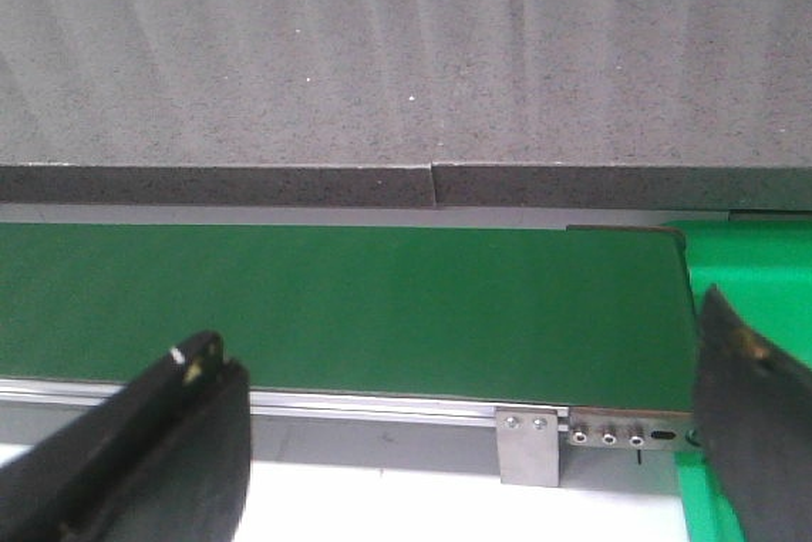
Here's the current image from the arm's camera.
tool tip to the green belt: 348 mm
